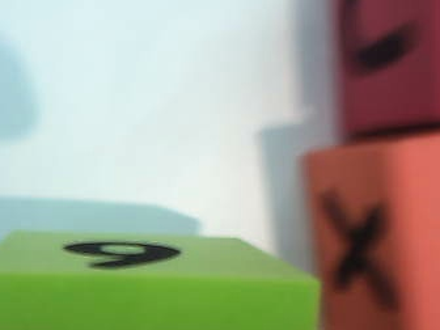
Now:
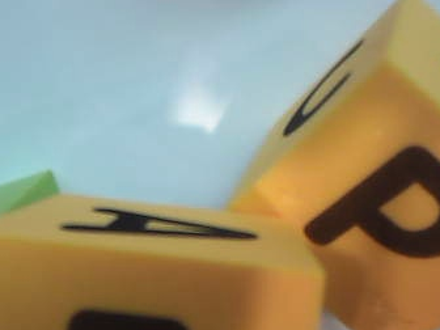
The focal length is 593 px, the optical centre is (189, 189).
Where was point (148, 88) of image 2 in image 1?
out of view
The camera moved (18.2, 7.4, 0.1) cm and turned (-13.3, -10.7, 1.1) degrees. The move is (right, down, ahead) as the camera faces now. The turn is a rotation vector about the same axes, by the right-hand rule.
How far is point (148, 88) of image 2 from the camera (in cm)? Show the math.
In image 1: out of view, so can't triangulate
Estimated depth ≈ 16.6 cm
